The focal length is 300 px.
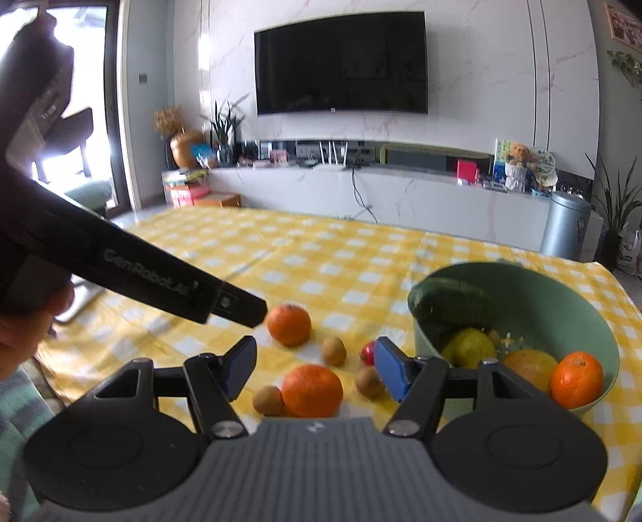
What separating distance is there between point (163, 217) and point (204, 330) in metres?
0.553

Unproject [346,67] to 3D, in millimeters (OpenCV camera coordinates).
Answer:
(189, -1291, 1582)

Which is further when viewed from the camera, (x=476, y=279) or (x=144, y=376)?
(x=476, y=279)

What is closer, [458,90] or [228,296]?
[228,296]

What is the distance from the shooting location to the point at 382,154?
1.875 meters

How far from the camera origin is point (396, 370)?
10.5 cm

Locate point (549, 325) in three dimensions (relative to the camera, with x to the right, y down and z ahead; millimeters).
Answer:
(245, 58, 243)

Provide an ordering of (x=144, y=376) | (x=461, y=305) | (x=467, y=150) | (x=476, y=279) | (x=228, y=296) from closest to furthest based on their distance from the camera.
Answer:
(x=144, y=376) < (x=228, y=296) < (x=461, y=305) < (x=476, y=279) < (x=467, y=150)

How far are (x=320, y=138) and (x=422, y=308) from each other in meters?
2.046

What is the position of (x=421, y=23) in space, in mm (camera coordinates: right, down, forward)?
(616, -1464, 1237)

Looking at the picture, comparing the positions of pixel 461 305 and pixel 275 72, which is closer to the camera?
pixel 461 305

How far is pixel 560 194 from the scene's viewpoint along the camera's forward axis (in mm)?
1140

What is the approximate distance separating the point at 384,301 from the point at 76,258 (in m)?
0.342

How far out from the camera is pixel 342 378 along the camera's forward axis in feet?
0.858

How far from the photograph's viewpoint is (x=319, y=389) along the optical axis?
0.211m

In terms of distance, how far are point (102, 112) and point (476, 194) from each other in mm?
3141

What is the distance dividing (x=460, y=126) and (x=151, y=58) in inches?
111.00

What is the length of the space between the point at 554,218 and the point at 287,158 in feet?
6.066

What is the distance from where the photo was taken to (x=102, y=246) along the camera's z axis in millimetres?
75

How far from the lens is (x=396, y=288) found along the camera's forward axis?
394 millimetres

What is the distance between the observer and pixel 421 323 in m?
0.200

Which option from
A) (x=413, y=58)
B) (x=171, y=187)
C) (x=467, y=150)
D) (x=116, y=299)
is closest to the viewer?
(x=116, y=299)

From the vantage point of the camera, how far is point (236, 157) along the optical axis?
2.332 m
